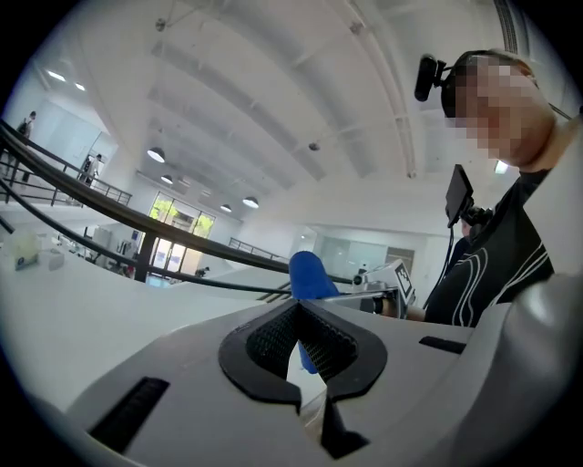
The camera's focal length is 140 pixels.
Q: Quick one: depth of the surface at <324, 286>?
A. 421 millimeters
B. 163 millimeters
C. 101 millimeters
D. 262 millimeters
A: B
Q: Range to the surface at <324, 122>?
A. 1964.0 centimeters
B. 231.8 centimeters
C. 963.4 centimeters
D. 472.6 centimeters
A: B
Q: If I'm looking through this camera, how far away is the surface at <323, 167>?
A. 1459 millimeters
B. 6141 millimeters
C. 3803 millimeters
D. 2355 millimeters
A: C
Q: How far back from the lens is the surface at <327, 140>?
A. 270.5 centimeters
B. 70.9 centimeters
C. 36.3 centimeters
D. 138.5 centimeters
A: A
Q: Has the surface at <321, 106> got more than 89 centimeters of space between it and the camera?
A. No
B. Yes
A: B
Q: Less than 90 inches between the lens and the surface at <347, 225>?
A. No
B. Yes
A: A
